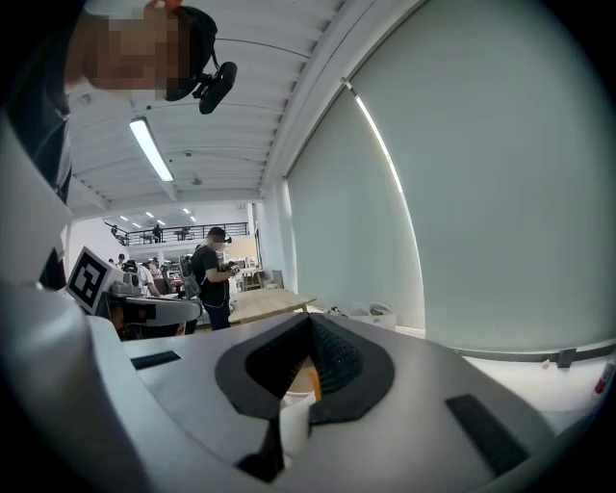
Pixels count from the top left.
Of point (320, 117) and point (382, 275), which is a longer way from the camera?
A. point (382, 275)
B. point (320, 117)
B.

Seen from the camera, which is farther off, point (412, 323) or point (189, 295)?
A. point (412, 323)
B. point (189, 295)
B.

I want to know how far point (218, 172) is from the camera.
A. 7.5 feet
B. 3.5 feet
A.

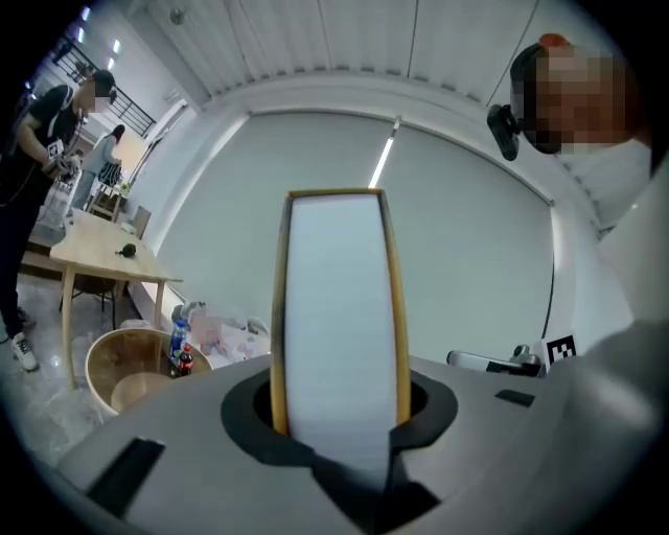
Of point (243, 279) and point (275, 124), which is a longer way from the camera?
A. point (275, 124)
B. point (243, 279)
A.

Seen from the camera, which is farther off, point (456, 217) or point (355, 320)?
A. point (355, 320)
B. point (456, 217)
B.

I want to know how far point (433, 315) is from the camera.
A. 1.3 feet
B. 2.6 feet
B.

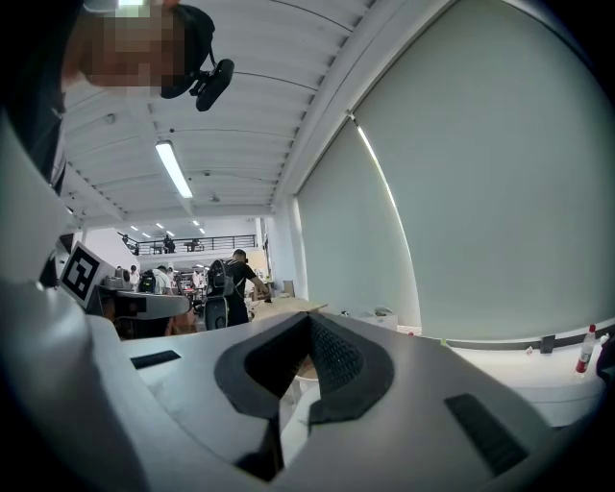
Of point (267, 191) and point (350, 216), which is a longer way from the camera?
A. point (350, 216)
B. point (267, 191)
B.

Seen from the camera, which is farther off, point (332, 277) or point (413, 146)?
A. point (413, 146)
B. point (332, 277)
B.

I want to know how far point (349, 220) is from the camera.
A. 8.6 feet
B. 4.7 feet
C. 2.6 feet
B.

